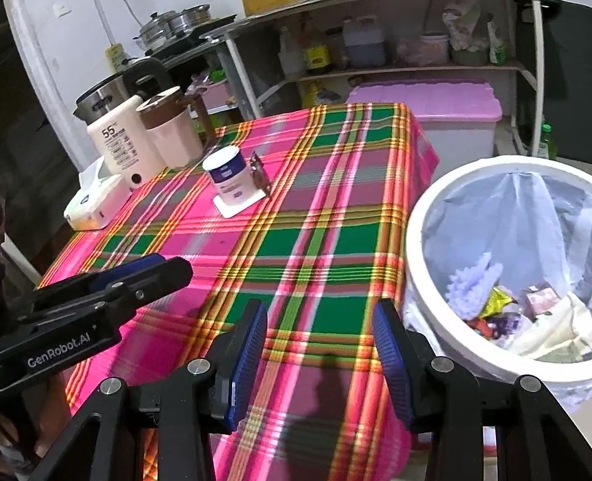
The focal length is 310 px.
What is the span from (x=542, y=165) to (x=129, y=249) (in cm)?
51.5

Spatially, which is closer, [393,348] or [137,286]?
[393,348]

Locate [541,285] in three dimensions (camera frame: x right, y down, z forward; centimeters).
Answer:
(27.5, 5.4, 26.1)

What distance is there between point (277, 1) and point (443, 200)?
126.3cm

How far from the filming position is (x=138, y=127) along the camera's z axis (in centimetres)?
47.6

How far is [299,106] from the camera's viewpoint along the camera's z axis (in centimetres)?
137.9

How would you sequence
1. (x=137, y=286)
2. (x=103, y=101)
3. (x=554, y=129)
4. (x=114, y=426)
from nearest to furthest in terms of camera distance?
(x=114, y=426)
(x=137, y=286)
(x=103, y=101)
(x=554, y=129)

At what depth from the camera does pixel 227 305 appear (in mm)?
253

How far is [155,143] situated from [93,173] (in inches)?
5.44

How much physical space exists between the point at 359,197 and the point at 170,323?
0.22 m

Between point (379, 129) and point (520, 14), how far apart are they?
3.294 ft

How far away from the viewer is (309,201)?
320 mm

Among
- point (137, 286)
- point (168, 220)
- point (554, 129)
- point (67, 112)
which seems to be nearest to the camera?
point (137, 286)

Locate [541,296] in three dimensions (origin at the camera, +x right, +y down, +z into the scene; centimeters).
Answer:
(25.8, 6.2, 24.2)

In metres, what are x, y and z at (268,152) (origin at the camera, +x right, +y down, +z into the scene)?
(-0.041, -0.128, 0.435)

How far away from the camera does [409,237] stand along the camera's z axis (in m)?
0.23

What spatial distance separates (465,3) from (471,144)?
493 millimetres

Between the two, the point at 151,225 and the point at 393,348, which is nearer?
the point at 393,348

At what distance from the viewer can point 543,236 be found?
0.27m

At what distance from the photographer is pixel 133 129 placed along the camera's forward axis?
471mm

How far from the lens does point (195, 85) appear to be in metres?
1.09

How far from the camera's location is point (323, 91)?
1261mm

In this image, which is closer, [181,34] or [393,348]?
[393,348]
